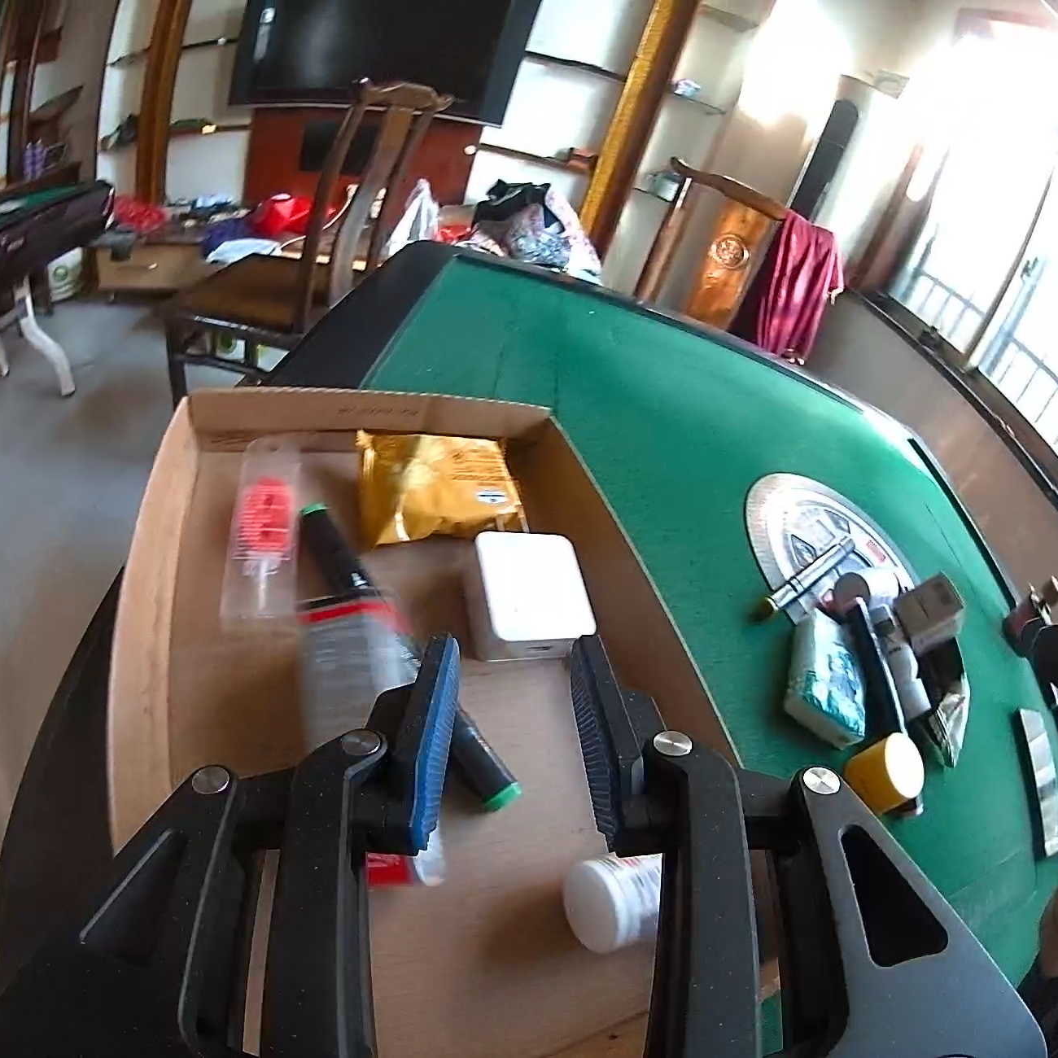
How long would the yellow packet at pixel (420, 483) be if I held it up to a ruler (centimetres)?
about 7.3 centimetres
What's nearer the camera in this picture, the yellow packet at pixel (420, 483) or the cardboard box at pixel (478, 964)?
the cardboard box
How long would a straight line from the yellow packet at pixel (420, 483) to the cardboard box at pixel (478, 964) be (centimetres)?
about 19.8 centimetres
